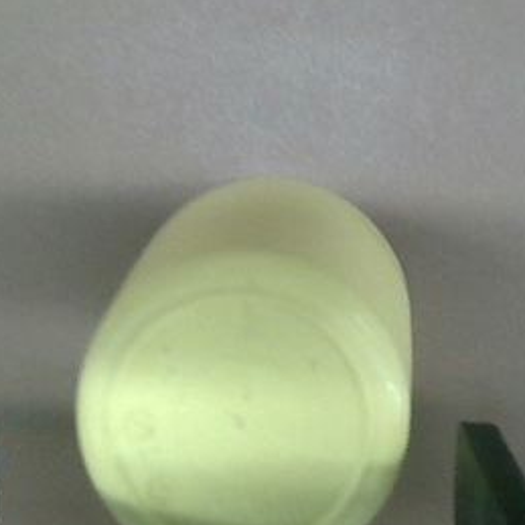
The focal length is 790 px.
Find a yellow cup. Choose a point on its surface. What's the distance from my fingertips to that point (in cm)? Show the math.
Where the fingertips would meet: pixel (233, 442), depth: about 16.4 cm
Yellow cup: pixel (246, 386), depth: about 13.0 cm
Ahead = object depth - fingertip depth = 13.0 - 16.4 = -3.4 cm
Right of the fingertips: about 0.4 cm
Down from the fingertips: about -2.2 cm
Distance = sqrt(ahead^2 + right^2 + down^2) = sqrt((-3.4)^2 + 0.4^2 + (-2.2)^2) = 4.1 cm
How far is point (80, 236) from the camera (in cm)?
21.5
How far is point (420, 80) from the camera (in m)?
0.212
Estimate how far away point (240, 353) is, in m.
0.130
